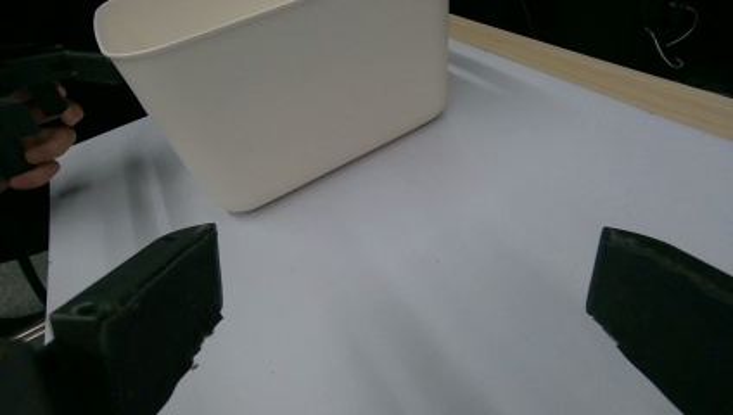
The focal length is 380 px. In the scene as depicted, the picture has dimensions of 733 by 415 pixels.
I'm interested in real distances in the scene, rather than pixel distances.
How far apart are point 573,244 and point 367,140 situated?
178mm

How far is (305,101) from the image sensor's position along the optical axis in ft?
0.90

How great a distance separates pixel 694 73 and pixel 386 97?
137.4cm

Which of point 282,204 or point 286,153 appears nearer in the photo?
point 286,153

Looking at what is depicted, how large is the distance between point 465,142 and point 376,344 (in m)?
0.20

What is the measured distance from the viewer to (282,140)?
0.28 m

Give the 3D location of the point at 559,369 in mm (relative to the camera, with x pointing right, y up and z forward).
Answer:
(100, -83, 192)

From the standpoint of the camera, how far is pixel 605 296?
78 mm

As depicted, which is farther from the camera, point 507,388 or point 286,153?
point 286,153

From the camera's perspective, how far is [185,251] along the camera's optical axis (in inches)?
2.99

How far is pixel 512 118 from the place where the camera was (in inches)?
13.66

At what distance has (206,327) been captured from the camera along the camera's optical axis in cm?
8.2

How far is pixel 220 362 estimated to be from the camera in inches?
9.12

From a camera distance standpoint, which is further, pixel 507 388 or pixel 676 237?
pixel 676 237

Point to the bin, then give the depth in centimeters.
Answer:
(286,85), 26.0 centimeters

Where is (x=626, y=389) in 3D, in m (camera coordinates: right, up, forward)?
(0.126, -0.088, 0.180)

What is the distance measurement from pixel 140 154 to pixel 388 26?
311 mm

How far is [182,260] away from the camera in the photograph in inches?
2.90
